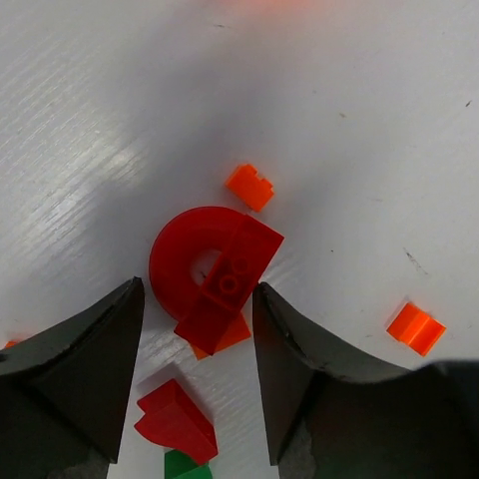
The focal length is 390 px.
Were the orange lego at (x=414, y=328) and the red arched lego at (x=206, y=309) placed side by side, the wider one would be the red arched lego.
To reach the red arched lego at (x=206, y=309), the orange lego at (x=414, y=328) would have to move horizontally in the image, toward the left.
